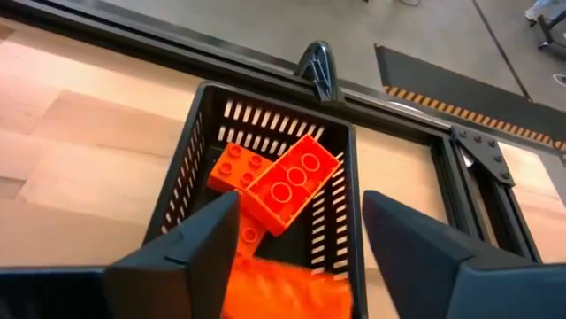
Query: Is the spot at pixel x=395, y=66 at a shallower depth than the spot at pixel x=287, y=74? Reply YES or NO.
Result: NO
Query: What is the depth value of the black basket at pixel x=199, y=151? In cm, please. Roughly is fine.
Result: 21 cm
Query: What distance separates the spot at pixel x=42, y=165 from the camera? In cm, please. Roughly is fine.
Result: 20 cm
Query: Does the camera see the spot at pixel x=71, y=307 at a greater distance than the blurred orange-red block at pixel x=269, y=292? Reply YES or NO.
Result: NO
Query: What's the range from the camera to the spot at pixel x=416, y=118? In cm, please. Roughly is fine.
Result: 31 cm
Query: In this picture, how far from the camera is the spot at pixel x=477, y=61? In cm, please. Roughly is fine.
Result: 232 cm
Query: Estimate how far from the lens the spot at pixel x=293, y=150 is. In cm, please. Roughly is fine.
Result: 20 cm
